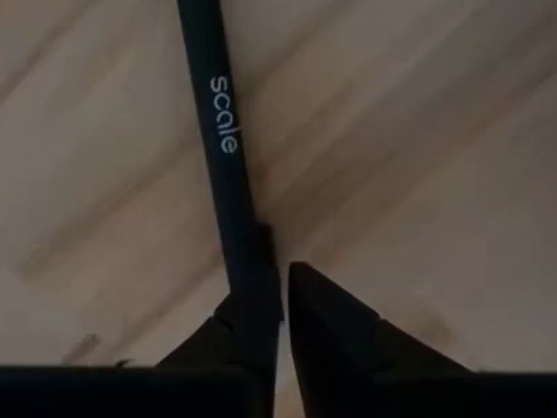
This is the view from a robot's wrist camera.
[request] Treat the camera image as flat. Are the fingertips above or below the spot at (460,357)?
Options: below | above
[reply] above
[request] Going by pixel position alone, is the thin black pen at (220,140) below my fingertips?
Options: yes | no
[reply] no
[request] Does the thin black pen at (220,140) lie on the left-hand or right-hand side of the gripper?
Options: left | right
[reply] left
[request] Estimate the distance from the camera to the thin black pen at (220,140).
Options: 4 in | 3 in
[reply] 4 in
